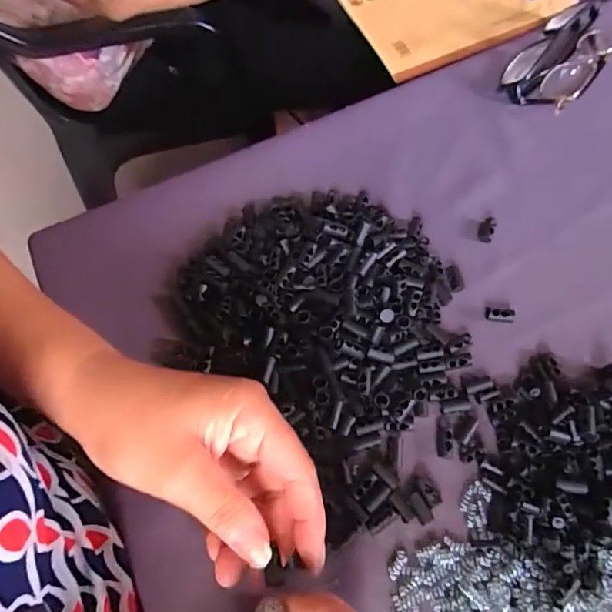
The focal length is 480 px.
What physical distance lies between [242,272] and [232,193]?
0.261 feet

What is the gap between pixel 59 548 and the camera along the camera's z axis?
0.796 ft

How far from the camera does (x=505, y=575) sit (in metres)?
0.264

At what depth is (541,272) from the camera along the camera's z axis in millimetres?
352

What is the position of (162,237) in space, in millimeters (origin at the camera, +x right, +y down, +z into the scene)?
(-107, -51, 365)

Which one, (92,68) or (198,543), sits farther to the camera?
(92,68)

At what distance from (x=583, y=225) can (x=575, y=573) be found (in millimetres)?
243

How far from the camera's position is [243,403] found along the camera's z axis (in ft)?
0.744

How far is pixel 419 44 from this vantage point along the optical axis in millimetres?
456

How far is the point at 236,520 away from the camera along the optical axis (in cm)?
21.8

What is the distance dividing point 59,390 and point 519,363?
0.274m

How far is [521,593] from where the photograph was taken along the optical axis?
10.23 inches

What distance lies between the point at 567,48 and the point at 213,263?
363 millimetres

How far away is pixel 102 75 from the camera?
0.635 m

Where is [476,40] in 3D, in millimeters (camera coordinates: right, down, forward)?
(163, -254, 460)

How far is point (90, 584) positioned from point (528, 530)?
0.773ft

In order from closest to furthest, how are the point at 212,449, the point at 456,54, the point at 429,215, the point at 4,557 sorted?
the point at 4,557, the point at 212,449, the point at 429,215, the point at 456,54

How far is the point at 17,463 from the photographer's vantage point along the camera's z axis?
0.203m

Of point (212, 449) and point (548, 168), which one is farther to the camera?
point (548, 168)

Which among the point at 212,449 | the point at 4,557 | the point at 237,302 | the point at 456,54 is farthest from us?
the point at 456,54

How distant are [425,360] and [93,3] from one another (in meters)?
0.444

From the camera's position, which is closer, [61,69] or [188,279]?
[188,279]

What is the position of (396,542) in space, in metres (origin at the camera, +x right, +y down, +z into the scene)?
(0.052, 0.136, 0.277)
